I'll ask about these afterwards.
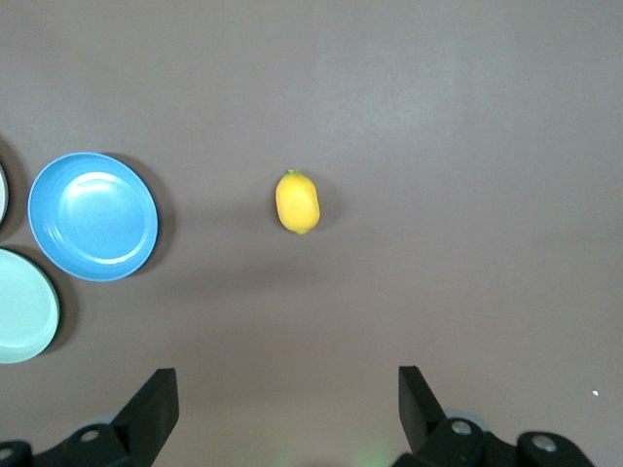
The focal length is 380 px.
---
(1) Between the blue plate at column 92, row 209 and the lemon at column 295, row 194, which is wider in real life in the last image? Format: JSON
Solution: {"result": "blue plate"}
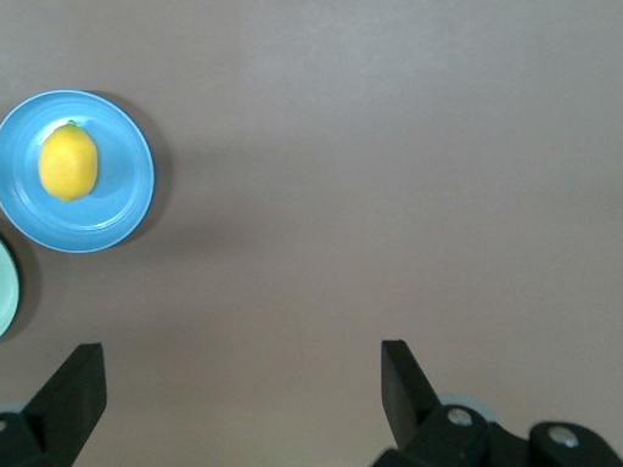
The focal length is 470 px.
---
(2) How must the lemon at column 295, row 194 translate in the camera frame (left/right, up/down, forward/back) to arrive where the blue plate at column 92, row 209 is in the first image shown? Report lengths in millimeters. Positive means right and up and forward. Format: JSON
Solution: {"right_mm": -319, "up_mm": -15, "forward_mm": 65}
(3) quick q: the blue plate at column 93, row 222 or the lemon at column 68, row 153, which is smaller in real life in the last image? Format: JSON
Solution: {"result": "lemon"}
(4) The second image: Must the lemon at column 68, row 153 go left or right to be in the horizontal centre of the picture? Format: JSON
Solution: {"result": "right"}
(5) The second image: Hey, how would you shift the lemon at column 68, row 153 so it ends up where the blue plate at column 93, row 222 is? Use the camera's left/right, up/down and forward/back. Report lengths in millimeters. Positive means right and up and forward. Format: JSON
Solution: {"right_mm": 1, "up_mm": -83, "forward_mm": 68}
